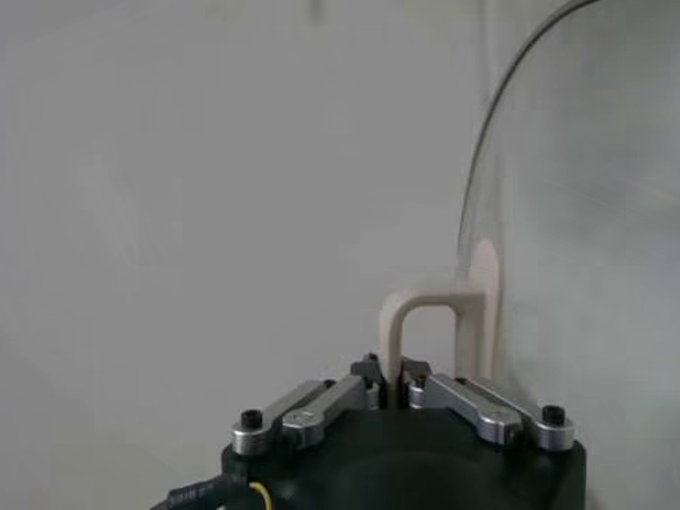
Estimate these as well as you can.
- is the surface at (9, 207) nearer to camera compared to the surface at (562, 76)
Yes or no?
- No
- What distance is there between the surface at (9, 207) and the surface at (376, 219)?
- The distance is about 0.469 metres.
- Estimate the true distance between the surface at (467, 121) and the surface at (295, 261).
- Close to 0.281 metres.
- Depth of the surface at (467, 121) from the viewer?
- Estimated at 0.556 metres.
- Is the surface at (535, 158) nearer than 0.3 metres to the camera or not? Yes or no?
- No
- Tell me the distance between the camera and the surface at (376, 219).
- Close to 0.587 metres.
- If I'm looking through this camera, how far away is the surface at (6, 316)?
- Around 0.633 metres.
